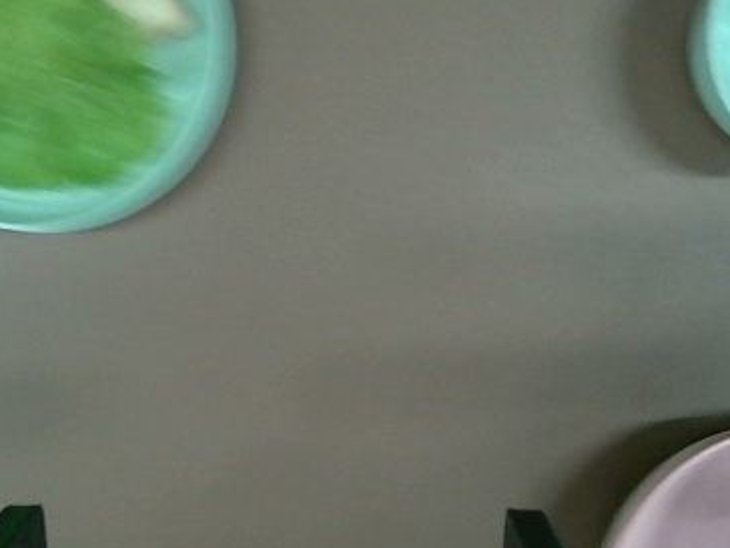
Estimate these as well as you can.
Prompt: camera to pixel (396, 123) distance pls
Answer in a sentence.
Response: In this image, the depth of pixel (396, 123) is roughly 43.3 centimetres.

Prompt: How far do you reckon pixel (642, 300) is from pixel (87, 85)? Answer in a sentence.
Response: The straight-line distance between pixel (642, 300) and pixel (87, 85) is 32.9 centimetres.

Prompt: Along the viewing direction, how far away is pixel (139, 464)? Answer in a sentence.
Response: The estimated depth of pixel (139, 464) from the camera is 42.9 centimetres.

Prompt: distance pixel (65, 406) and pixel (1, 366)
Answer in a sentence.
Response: distance from pixel (65, 406) to pixel (1, 366) is roughly 4.1 centimetres

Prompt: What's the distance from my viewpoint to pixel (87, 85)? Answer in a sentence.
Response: Pixel (87, 85) has a depth from the camera of 38.3 centimetres.

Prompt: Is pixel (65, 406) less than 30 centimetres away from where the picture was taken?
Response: no

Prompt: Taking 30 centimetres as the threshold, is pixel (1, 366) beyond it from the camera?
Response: yes

